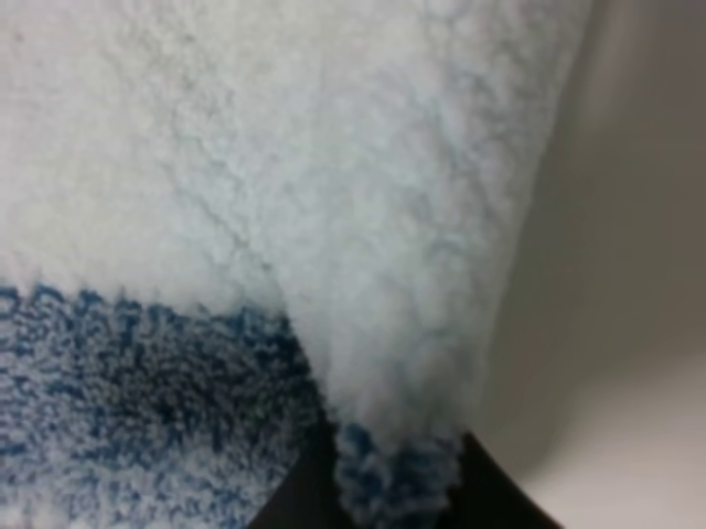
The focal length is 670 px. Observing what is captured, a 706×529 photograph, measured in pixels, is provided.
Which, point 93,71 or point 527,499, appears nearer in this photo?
point 527,499

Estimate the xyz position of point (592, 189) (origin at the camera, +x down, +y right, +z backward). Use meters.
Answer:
(-0.016, 0.046, -0.131)

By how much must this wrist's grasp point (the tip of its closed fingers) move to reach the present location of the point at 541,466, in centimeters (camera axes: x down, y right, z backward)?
(1.2, 3.5, -1.8)

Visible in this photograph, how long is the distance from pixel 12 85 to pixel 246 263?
0.178 feet

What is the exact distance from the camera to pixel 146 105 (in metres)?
0.119

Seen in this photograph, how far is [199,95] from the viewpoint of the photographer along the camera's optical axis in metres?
0.118

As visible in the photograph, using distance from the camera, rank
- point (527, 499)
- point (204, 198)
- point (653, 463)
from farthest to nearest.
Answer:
point (653, 463)
point (204, 198)
point (527, 499)

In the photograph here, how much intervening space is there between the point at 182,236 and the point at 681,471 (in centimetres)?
11.3

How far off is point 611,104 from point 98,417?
0.113 metres

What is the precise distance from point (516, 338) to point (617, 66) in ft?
0.183

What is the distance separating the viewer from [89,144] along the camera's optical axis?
122 millimetres

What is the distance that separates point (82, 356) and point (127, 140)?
40 mm

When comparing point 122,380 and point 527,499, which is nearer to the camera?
point 527,499

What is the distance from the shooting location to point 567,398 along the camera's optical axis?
0.457 ft

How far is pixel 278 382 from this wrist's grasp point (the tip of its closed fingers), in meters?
0.020

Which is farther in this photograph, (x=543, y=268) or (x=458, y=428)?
(x=543, y=268)

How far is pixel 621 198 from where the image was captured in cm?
13.2

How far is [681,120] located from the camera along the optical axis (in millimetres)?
129

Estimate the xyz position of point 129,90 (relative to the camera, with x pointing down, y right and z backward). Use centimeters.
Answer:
(-3.1, -4.0, -11.9)

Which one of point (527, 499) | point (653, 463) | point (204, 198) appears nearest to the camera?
point (527, 499)

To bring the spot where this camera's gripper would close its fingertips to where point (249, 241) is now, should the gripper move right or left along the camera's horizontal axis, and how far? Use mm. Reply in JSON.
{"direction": "left", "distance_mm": 23}

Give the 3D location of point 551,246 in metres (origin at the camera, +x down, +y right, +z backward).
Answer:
(-0.004, 0.038, -0.133)

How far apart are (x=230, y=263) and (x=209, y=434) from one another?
3.2cm

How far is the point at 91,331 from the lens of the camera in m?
0.124

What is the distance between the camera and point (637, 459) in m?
0.142

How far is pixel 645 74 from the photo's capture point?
5.04 inches
